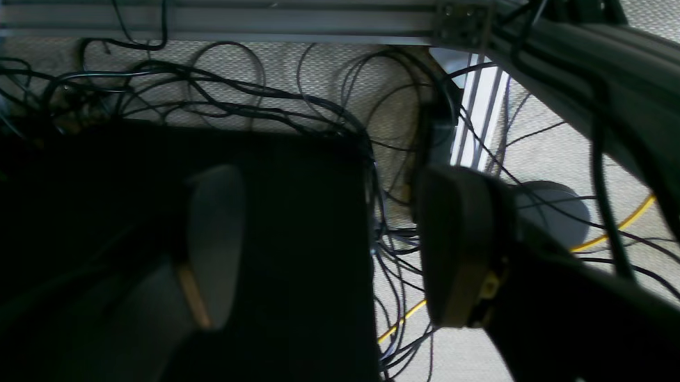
What's the z-distance of pixel (292, 166) from the camera? No need to be exact. Approx. 56cm.
What's the z-distance of pixel (267, 332) from the camera? No need to be exact. Approx. 31cm.
What's the z-distance of pixel (292, 212) from the camera? No need to be exact. Approx. 46cm.
